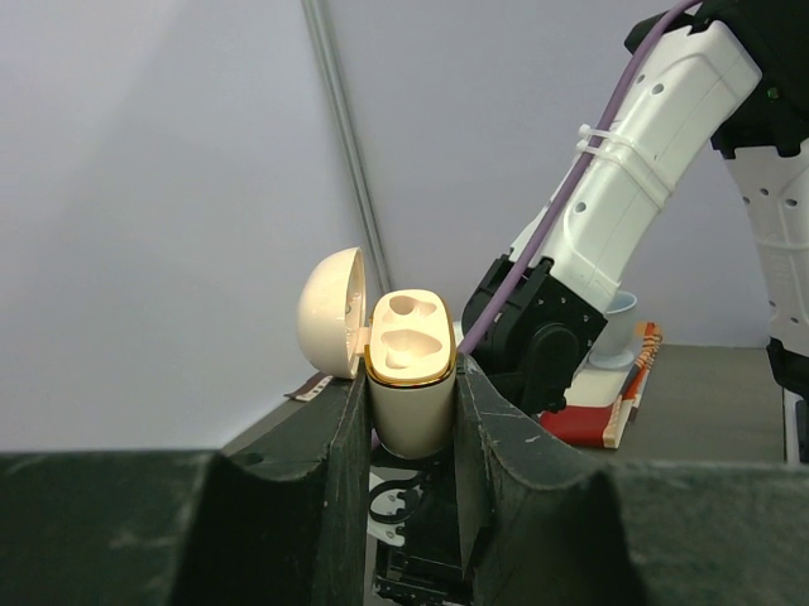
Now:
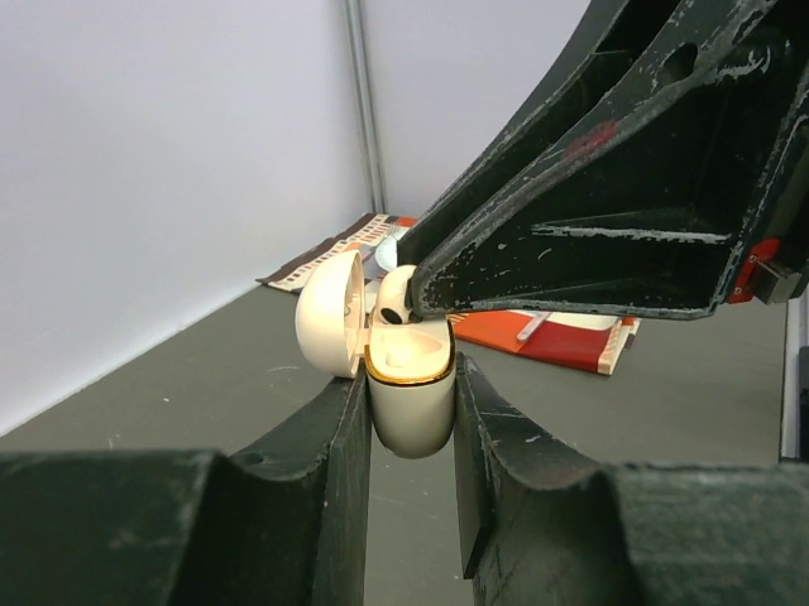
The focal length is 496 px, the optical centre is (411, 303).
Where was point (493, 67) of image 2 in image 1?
[476, 184]
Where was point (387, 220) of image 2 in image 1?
hidden
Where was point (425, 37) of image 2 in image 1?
[415, 167]
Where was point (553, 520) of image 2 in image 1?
on the gripper
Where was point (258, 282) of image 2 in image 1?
[286, 397]
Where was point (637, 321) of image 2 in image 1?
[639, 394]
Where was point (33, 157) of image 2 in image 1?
[93, 310]
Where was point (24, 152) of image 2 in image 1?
[86, 307]
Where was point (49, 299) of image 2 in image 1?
[103, 432]
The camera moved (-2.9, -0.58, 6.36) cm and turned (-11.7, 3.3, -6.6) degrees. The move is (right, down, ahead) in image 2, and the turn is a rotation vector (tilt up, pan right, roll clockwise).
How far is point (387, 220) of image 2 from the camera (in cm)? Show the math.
In image 1: hidden, so can't triangulate
Estimated depth: about 99.0 cm
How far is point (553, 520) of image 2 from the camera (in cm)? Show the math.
In image 1: it moves with the camera, so can't triangulate
Estimated depth: about 4.7 cm
